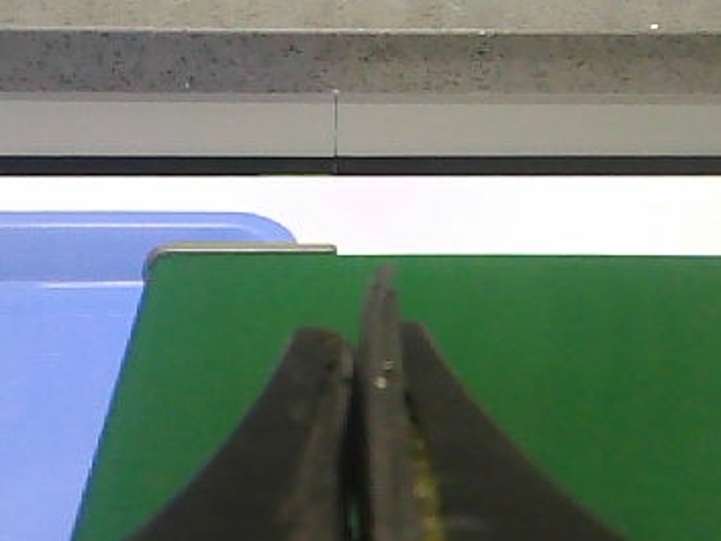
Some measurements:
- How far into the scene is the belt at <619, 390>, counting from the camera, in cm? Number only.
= 35.8
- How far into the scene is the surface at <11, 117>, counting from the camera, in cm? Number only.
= 57.7
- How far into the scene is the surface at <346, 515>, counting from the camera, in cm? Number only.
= 9.8
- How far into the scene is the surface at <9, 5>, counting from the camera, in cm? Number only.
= 56.3
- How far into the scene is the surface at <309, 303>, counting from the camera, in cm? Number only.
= 39.6
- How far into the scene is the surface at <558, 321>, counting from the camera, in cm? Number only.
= 38.7
